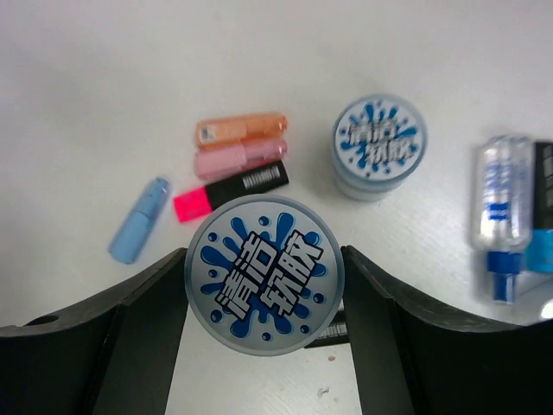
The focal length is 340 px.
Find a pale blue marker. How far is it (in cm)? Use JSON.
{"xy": [139, 220], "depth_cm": 31.3}
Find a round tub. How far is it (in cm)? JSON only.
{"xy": [265, 290], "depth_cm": 13.2}
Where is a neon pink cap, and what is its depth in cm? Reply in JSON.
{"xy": [192, 204], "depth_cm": 30.4}
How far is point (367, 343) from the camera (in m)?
0.10
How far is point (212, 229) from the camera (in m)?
0.13
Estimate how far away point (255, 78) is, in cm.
32.9
